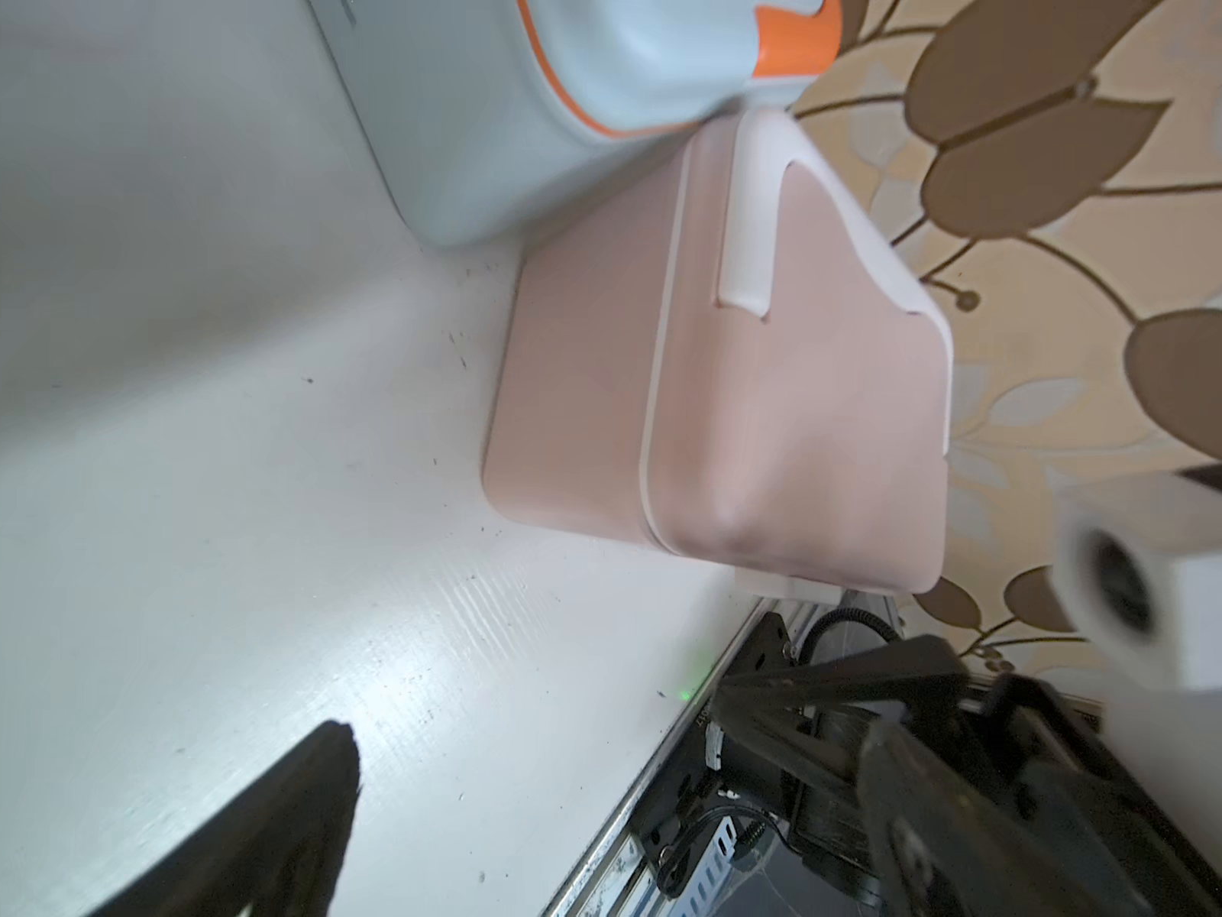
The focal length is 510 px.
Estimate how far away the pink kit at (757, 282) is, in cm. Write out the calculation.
True size ≈ 14.6 cm
Edge pixels: (704, 559), (789, 117)
Size in the image = √((789 − 704)² + (559 − 117)²) = 450 px
Distance = focal length × true size ÷ size in the image = 510 × 14.6 ÷ 450 = 16.5 cm
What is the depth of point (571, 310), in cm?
23.0
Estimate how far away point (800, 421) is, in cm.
18.4
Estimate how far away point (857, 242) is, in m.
0.20
